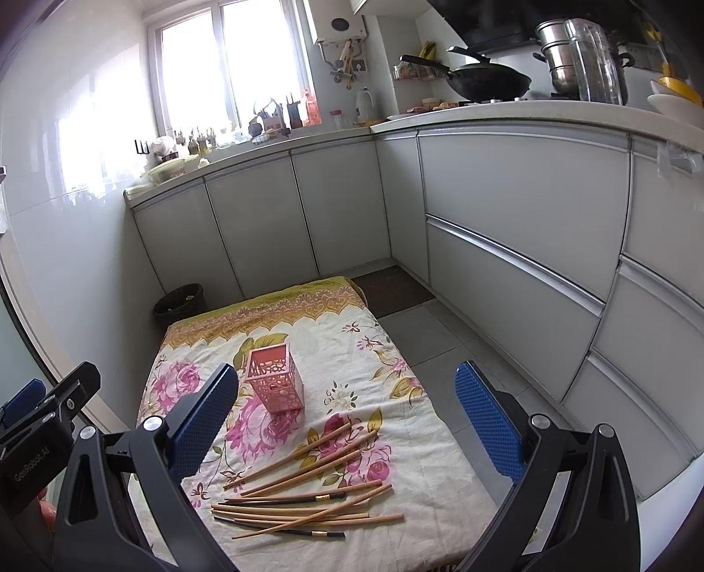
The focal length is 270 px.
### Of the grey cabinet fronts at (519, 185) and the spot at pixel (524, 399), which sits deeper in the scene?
The spot at pixel (524, 399)

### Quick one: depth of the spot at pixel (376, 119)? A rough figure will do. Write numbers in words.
One hundred forty-six centimetres

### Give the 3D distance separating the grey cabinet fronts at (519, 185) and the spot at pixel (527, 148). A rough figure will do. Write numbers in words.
Ten centimetres

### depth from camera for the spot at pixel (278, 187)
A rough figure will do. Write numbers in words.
One hundred thirteen centimetres

